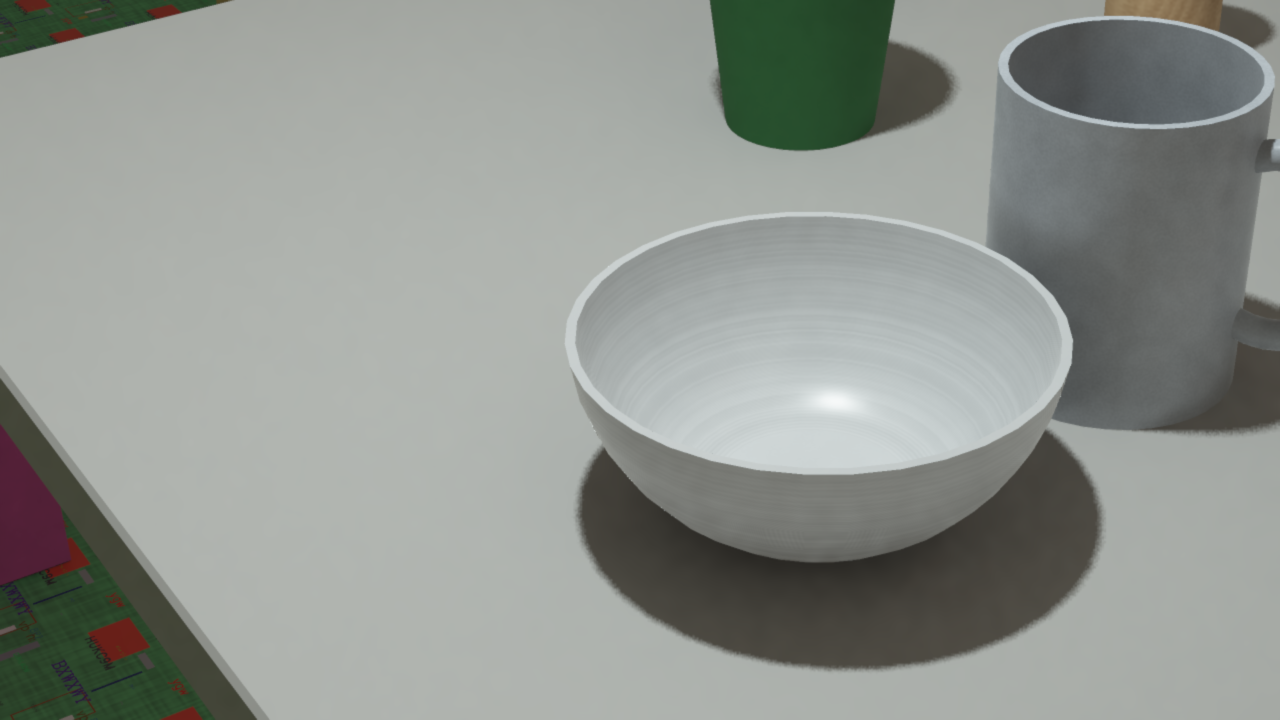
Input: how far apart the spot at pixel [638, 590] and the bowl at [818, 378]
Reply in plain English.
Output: The direct distance between the spot at pixel [638, 590] and the bowl at [818, 378] works out to 109mm.
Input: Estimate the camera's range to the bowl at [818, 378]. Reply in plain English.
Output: The scene depth at the bowl at [818, 378] is 700mm.
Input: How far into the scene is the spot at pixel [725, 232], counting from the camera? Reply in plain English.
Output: In this image, the depth of the spot at pixel [725, 232] is roughly 694mm.
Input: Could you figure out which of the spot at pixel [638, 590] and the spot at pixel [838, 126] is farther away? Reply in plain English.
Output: Between the spot at pixel [638, 590] and the spot at pixel [838, 126], the one lying at greater depth is the spot at pixel [838, 126].
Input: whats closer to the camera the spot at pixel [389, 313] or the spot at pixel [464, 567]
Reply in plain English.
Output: Comparing how far the spot at pixel [389, 313] and the spot at pixel [464, 567] are from the camera, the nearer is the spot at pixel [464, 567].
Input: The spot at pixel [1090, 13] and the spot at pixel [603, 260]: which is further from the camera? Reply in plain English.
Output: Seen from the camera, of the spot at pixel [1090, 13] and the spot at pixel [603, 260] the further one is the spot at pixel [1090, 13].
